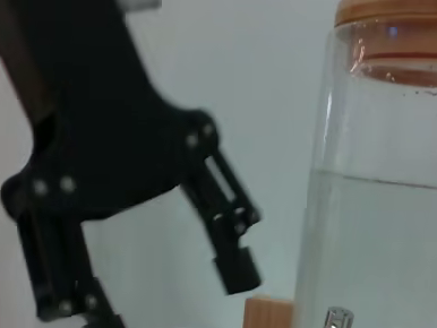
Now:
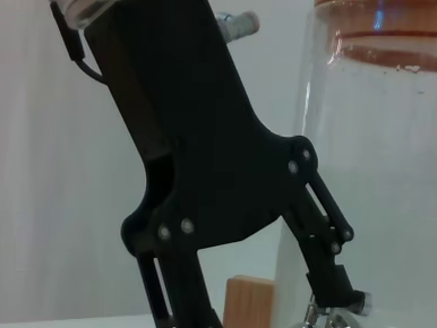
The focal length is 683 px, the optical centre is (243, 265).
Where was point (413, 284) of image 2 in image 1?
[435, 306]
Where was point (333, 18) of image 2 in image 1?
[353, 39]
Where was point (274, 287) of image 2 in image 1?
[293, 307]
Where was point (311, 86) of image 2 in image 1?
[331, 106]
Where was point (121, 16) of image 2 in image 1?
moved
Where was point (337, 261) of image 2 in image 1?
moved
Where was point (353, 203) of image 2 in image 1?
[373, 224]
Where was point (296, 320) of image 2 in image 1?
out of view
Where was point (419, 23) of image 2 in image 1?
out of view
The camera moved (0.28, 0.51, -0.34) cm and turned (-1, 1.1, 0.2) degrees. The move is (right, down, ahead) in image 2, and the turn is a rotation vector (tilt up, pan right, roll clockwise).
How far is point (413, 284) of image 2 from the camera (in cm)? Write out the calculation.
In image 1: (435, 306)
Lens distortion: small
With the camera's turn undone = (435, 306) rotated by (1, -1.1, -0.2) degrees = (421, 293)
Disparity in y = 293 - 284 = 9 px, too small to triangulate
Estimated depth ≈ 36.3 cm
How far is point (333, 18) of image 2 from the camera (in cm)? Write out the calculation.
In image 1: (353, 39)
Lens distortion: small
With the camera's turn undone = (353, 39) rotated by (1, -1.1, -0.2) degrees = (339, 26)
Disparity in y = 26 - 18 = 8 px, too small to triangulate
Estimated depth ≈ 36.2 cm
